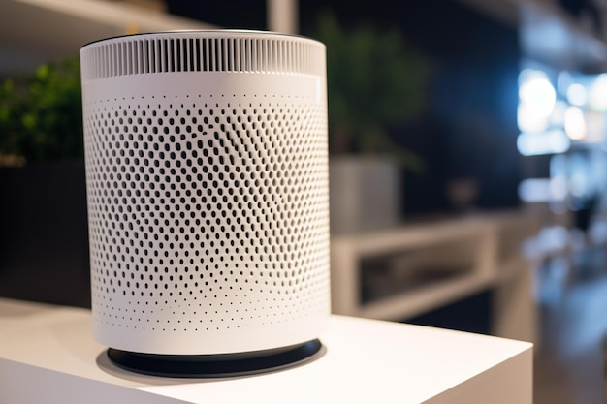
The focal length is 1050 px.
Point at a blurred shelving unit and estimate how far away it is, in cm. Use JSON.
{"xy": [437, 270], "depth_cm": 282.5}
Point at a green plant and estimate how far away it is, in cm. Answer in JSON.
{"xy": [371, 88], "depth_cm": 263.9}
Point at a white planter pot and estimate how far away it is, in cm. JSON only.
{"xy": [364, 194], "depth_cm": 245.1}
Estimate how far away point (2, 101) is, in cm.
167.1
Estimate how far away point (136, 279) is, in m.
1.31
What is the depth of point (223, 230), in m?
1.30
